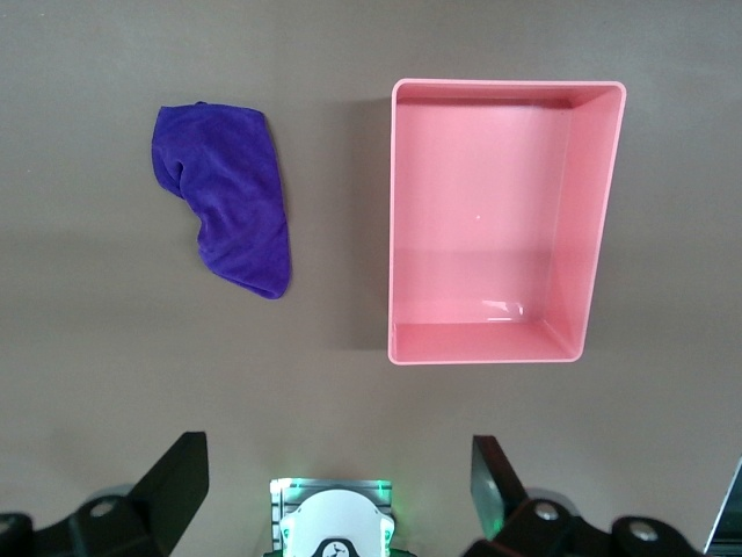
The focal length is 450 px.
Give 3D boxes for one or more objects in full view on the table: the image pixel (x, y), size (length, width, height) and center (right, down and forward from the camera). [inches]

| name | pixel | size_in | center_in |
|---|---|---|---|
| purple cloth | [220, 159] | [9.6, 5.9, 1.6] | [-7.3, -3.4, 22.0] |
| pink plastic bin | [500, 189] | [12.7, 9.2, 3.7] | [5.6, -2.5, 21.5] |

